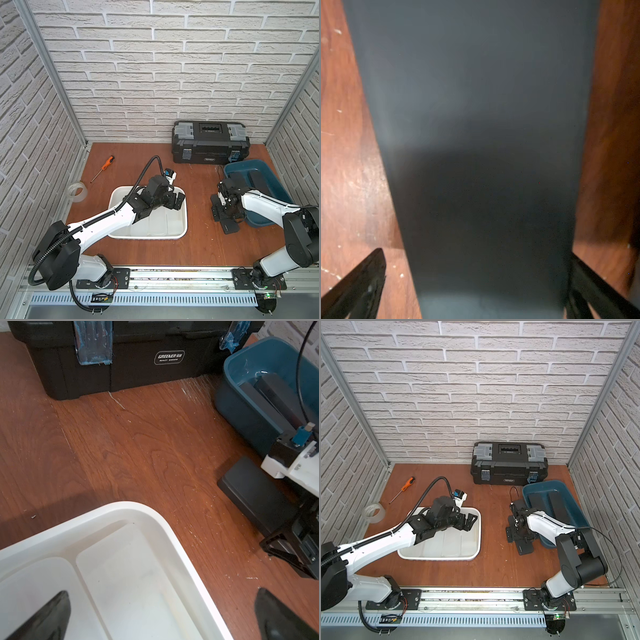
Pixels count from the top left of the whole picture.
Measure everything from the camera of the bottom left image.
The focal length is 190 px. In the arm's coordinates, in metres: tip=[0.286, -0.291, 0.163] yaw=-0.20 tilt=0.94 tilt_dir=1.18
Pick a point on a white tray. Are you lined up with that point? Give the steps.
White tray: pixel (161, 519)
Going straight down, the gripper lands at: (139, 591)
Gap right in the image: about 0.017 m
Gap up in the image: about 0.063 m
Image right, in the arm's axes = (cos(yaw), sin(yaw)) = (cos(-0.20), sin(-0.20)) = (0.980, -0.199)
Image up, in the arm's axes = (-sin(yaw), cos(yaw)) = (0.199, 0.980)
Move = gap right * image right + gap up * image up = 0.017 * (0.980, -0.199) + 0.063 * (0.199, 0.980) = (0.029, 0.058) m
Target = tip + move = (0.286, -0.291) + (0.029, 0.058) = (0.315, -0.233) m
Distance to move = sqrt(0.029^2 + 0.058^2) = 0.065 m
Lined up (within 0.02 m)? 0.065 >= 0.02, so no
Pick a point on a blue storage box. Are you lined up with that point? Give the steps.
Blue storage box: pixel (235, 359)
Going straight down, the gripper lands at: (139, 591)
Gap right in the image: about 0.154 m
Gap up in the image: about 0.355 m
Image right, in the arm's axes = (cos(yaw), sin(yaw)) = (cos(-0.20), sin(-0.20)) = (0.980, -0.199)
Image up, in the arm's axes = (-sin(yaw), cos(yaw)) = (0.199, 0.980)
Move = gap right * image right + gap up * image up = 0.154 * (0.980, -0.199) + 0.355 * (0.199, 0.980) = (0.222, 0.317) m
Target = tip + move = (0.286, -0.291) + (0.222, 0.317) = (0.508, 0.026) m
Distance to move = sqrt(0.222^2 + 0.317^2) = 0.387 m
Lined up (within 0.02 m)? 0.387 >= 0.02, so no
